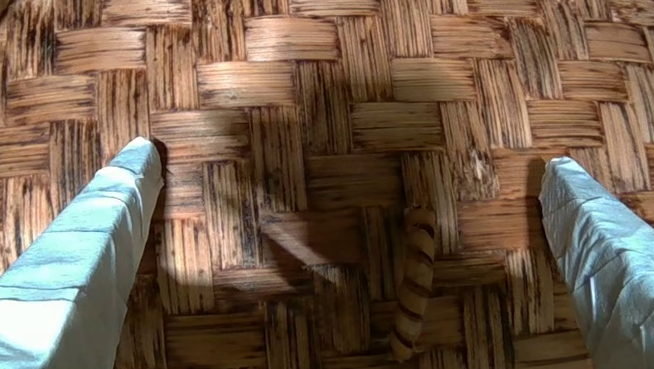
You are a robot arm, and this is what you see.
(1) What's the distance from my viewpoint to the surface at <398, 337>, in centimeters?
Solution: 13.2
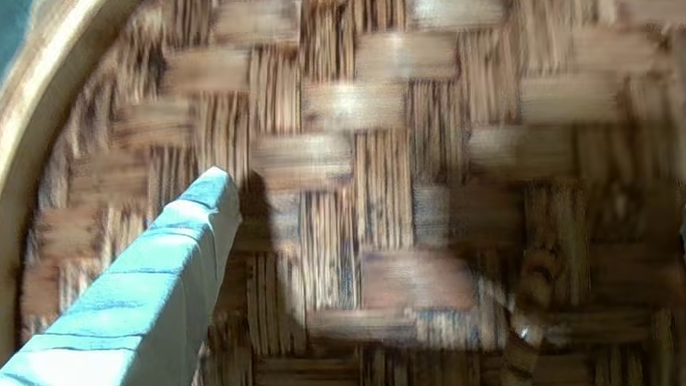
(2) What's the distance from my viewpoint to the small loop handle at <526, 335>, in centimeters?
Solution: 12.5
